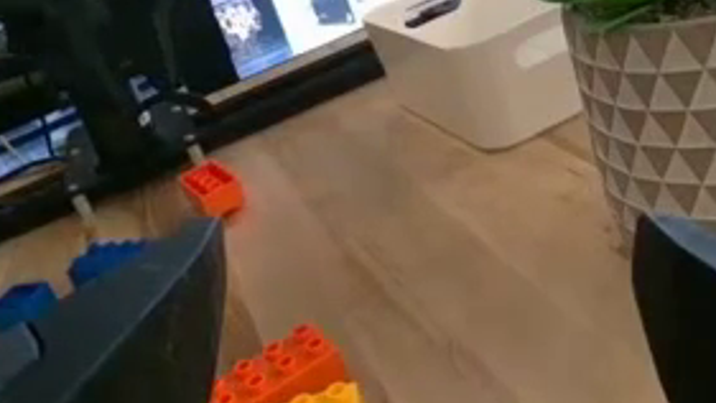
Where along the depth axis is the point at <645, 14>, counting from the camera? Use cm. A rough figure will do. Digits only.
34
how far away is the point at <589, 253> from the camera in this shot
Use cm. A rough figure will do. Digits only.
43
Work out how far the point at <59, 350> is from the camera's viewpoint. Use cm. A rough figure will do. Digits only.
7
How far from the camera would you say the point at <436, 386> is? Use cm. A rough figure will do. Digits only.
38
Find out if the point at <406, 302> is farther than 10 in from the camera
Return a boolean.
True
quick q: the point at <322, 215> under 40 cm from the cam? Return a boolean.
False
